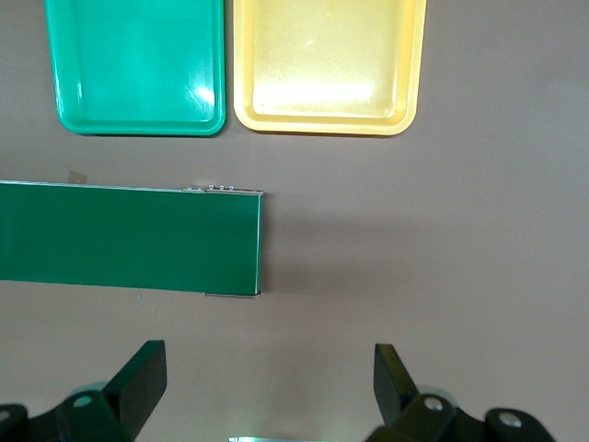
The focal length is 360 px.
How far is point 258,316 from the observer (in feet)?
2.003

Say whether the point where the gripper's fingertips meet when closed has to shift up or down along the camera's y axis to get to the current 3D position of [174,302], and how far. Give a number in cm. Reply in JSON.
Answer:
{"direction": "down", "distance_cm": 7.7}

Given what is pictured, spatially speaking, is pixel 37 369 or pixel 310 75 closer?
pixel 310 75

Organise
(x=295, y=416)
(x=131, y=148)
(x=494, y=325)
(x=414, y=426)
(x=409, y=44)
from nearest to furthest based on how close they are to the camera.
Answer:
(x=414, y=426) < (x=409, y=44) < (x=131, y=148) < (x=494, y=325) < (x=295, y=416)

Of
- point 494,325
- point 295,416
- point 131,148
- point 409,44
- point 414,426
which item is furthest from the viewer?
point 295,416

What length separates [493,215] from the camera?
568mm

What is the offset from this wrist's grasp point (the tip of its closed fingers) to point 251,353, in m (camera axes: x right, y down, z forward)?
(-0.068, 0.170, 0.461)

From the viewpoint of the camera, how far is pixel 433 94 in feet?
1.750

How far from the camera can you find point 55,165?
22.35 inches

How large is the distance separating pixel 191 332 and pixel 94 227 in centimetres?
24.0

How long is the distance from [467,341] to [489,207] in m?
0.234

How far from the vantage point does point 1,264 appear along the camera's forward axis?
52.5cm

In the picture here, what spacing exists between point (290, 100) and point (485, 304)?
1.525 feet

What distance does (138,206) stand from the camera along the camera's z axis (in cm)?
50.8

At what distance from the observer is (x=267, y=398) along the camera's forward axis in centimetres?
64.2

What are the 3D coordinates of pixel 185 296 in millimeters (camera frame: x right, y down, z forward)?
(-190, 127, 607)

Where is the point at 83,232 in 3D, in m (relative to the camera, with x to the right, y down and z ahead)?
(-0.311, 0.015, 0.515)

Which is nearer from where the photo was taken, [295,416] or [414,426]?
[414,426]

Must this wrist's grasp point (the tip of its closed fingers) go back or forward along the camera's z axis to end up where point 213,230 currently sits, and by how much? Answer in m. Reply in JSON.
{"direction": "forward", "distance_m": 0.350}

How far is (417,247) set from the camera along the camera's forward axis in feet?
1.907

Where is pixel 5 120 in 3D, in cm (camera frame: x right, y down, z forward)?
(-45.8, -16.1, 55.6)

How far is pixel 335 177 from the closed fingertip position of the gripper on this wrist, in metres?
0.425

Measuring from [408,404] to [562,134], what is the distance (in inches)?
23.70

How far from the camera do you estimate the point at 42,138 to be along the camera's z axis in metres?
0.560

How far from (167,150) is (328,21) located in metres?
0.311

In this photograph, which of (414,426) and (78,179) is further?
(78,179)

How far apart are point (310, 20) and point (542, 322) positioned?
2.033 ft
